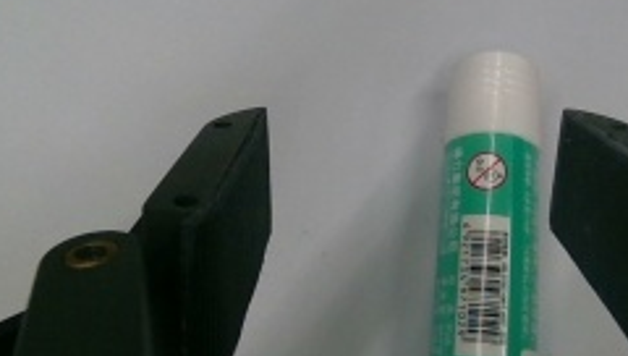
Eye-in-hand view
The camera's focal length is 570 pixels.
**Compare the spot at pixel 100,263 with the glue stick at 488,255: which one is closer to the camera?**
The spot at pixel 100,263 is the nearer one.

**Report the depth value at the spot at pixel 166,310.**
Depth: 6.8 cm.

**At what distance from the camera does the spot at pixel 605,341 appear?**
The camera is 14.4 cm from the spot at pixel 605,341.

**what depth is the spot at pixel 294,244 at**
Depth: 15.5 cm.

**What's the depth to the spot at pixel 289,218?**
The spot at pixel 289,218 sits about 15.7 cm away.

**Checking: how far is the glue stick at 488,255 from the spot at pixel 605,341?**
Somewhere around 4.7 cm.

